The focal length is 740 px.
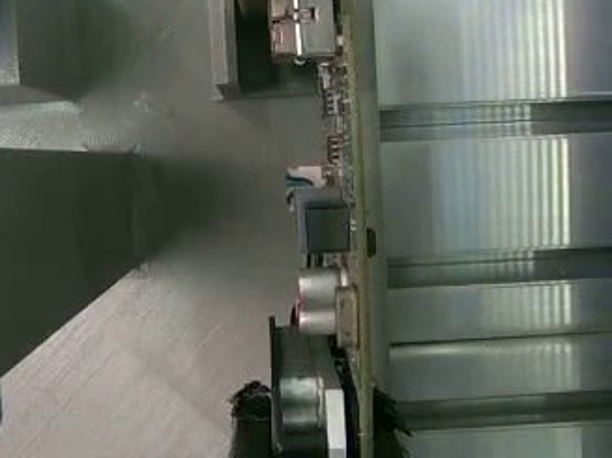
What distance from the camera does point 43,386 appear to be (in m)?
0.19

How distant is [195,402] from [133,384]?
0.056 ft

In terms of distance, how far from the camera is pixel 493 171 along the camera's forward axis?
0.20 meters

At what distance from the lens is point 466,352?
20.4 cm

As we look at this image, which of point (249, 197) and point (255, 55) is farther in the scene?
point (249, 197)

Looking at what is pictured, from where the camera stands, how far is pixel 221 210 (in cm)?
19.2

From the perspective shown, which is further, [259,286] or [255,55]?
[259,286]

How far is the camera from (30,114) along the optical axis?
185 mm

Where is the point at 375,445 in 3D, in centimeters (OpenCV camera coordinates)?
(1.1, 3.6, 12.4)

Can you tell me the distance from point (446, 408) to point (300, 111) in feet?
0.30

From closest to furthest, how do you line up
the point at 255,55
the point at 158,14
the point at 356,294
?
the point at 356,294
the point at 255,55
the point at 158,14

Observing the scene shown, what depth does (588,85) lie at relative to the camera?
196 millimetres

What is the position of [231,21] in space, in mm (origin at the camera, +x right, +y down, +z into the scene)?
(-15, -43, 149)

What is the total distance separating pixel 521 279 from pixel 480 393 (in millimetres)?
33

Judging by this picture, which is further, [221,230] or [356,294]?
[221,230]

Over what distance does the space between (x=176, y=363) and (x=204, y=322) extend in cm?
1.3

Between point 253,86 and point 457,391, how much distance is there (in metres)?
0.10

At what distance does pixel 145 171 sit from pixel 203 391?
6.0 cm

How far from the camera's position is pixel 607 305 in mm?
203

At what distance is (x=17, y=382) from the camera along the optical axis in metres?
0.19

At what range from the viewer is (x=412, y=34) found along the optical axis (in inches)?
7.63

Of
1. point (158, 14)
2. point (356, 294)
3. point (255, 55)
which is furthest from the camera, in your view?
point (158, 14)

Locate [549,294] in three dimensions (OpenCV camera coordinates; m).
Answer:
(0.066, 0.018, 0.203)
